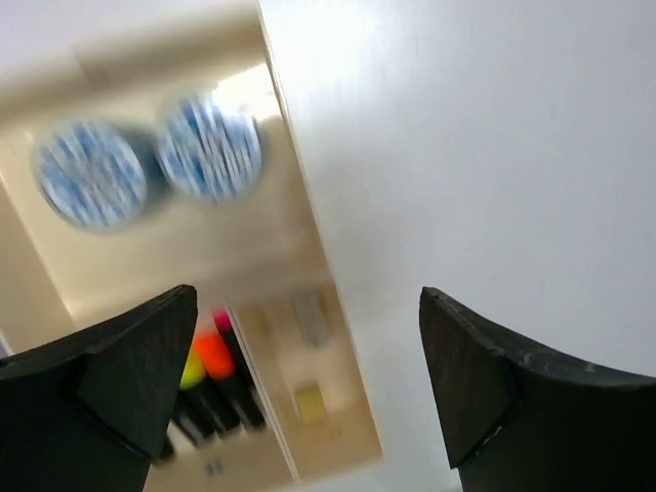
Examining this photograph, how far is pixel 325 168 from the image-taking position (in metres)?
0.323

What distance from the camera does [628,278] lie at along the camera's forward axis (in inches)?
14.87

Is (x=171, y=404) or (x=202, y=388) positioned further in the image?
(x=202, y=388)

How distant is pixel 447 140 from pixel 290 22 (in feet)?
0.494

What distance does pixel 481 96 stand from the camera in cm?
31.7

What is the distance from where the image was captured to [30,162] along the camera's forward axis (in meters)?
0.298

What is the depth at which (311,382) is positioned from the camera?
375 mm

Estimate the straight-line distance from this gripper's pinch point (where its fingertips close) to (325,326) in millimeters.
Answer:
216

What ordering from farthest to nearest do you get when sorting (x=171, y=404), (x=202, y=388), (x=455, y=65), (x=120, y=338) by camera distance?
(x=202, y=388) → (x=455, y=65) → (x=171, y=404) → (x=120, y=338)

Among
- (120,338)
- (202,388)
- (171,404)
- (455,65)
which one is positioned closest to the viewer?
(120,338)

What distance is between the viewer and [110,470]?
0.091 metres

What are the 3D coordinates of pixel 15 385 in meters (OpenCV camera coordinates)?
(-0.048, 0.021, 0.063)

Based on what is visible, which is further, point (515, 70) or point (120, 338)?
point (515, 70)

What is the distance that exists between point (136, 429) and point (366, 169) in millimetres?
263

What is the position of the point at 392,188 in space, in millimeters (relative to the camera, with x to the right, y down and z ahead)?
(59, -51, 332)

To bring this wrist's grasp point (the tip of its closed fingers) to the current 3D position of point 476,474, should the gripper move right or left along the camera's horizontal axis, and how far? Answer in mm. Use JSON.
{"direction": "right", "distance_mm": 42}

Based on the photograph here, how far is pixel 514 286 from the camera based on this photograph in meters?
0.369

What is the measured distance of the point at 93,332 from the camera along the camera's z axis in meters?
0.097

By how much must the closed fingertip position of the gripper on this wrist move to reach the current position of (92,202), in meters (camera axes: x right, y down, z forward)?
(-0.133, -0.046, 0.094)

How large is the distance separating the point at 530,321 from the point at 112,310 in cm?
37.9

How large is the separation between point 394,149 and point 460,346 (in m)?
0.245

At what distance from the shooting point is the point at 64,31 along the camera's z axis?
0.278 metres

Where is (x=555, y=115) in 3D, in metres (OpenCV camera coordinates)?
(0.193, -0.110, 0.327)

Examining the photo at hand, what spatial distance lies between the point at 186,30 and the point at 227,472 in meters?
0.361

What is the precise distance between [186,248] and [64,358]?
0.255 meters

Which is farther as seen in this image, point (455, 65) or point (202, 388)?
point (202, 388)

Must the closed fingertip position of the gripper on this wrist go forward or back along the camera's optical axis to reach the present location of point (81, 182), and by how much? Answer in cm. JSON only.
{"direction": "forward", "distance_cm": 9.1}
